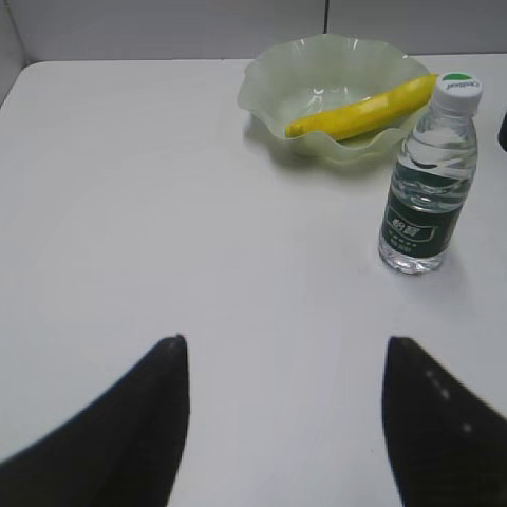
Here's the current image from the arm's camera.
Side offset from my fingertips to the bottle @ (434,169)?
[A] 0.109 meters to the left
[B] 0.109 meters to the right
B

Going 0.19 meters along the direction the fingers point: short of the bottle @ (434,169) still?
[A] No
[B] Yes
B

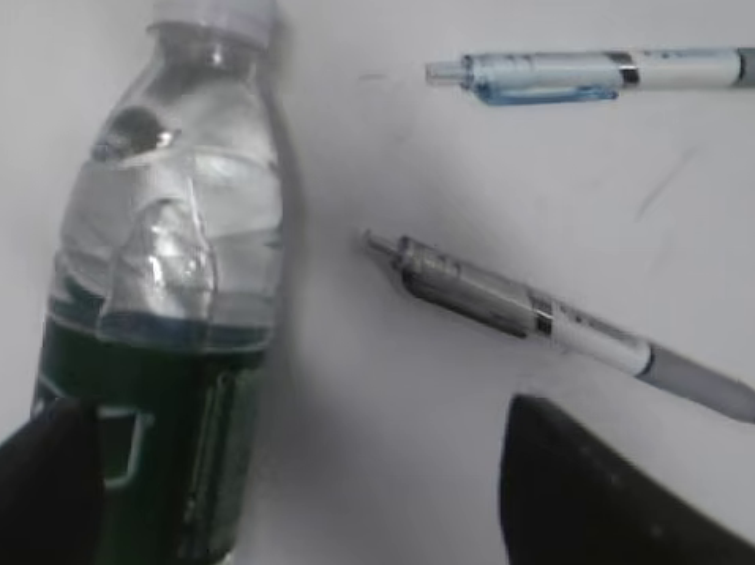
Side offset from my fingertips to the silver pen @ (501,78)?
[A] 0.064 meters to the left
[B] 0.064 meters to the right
B

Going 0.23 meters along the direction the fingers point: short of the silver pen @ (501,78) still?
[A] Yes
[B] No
B

